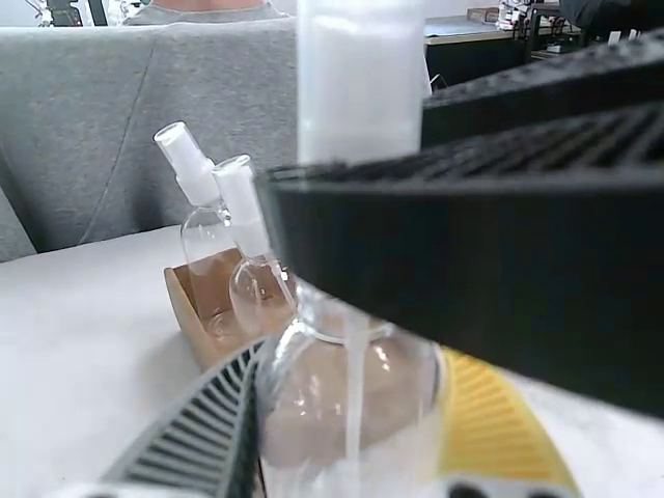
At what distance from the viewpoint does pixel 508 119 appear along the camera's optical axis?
0.266 feet

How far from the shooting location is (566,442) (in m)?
0.239

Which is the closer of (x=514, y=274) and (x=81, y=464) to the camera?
(x=514, y=274)

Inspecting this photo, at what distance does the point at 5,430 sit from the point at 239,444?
302mm

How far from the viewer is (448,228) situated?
52mm

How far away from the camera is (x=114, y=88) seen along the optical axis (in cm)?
45.0

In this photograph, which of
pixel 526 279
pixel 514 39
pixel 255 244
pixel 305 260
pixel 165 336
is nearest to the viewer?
pixel 526 279

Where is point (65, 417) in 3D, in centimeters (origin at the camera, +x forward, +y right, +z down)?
(30.3, -17.3, 10.8)

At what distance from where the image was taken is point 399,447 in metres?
0.096

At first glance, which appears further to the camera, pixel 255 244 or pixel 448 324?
pixel 255 244

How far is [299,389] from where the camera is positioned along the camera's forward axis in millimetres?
94

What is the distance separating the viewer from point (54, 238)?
514 millimetres

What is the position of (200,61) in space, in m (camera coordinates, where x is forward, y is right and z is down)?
(0.466, -0.133, -0.186)

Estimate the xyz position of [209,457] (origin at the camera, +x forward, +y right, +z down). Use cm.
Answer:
(8.0, -2.1, 3.5)

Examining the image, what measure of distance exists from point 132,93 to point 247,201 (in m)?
0.308

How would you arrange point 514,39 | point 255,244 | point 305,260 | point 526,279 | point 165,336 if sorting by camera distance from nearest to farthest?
1. point 526,279
2. point 305,260
3. point 255,244
4. point 165,336
5. point 514,39

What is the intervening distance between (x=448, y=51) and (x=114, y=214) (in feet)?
6.056

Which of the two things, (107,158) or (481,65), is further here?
(481,65)

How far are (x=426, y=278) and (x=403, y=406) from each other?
0.049 metres

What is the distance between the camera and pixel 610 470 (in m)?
0.221

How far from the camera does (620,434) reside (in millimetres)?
239

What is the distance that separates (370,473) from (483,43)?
225.0 centimetres

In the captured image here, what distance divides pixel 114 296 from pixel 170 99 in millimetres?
202
